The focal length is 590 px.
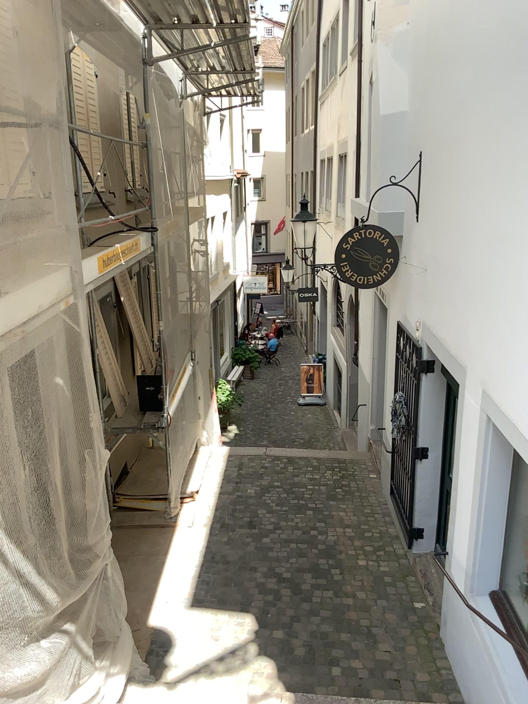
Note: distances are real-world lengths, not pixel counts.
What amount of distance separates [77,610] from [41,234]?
6.83 ft

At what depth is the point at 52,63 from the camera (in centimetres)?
299

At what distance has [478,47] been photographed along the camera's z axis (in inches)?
137

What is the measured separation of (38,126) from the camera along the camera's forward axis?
108 inches

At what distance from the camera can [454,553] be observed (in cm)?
420

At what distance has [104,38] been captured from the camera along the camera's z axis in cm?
423

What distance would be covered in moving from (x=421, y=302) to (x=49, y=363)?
3.12 meters

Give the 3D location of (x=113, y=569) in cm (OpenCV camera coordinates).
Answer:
(-106, 152, 407)

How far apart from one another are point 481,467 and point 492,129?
6.51 ft

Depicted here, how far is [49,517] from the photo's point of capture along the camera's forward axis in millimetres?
2895

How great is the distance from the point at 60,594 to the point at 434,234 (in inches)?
138

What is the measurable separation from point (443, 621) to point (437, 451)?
4.10ft

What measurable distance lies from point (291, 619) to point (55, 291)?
11.1 ft

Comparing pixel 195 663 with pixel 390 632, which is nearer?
pixel 195 663

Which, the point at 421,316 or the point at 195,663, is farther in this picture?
the point at 421,316

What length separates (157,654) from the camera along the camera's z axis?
4371mm

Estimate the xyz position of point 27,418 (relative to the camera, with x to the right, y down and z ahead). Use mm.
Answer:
(-1061, 304, 2619)

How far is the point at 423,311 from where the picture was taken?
483 cm

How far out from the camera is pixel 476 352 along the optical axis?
3.60 meters

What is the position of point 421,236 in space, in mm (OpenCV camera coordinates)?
(1294, -943, 4875)
